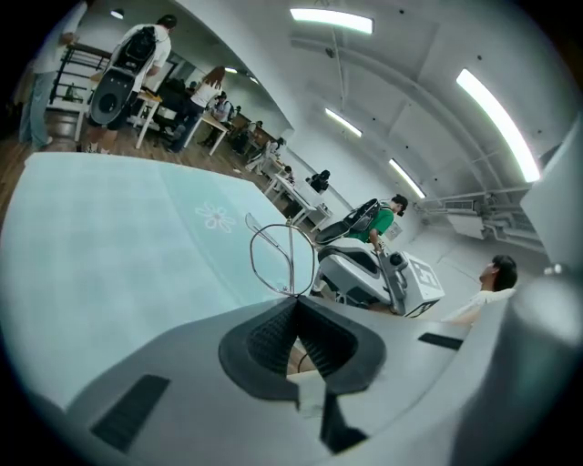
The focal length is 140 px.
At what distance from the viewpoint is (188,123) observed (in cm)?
137.7

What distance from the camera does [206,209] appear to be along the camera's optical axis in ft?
1.39

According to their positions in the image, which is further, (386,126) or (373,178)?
(373,178)

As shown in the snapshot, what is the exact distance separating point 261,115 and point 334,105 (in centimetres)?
232.4

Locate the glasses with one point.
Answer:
(282,258)

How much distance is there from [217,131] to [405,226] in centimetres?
544.4

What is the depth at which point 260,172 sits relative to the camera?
12.744 ft

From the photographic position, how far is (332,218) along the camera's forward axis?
3.88m

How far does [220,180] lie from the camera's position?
648mm

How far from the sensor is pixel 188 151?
6.504 ft

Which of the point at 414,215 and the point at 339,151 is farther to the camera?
the point at 339,151

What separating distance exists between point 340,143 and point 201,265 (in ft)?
15.14

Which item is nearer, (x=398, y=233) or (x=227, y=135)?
(x=398, y=233)

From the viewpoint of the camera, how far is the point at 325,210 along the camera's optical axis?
12.048 ft

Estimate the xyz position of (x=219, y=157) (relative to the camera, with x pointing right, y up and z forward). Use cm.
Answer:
(-173.8, 166.8, 274.5)

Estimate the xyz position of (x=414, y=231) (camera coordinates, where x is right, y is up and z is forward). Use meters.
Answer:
(3.345, -0.052, 3.103)

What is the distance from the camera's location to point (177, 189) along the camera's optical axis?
0.37 meters

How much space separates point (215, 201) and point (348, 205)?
149.11 inches
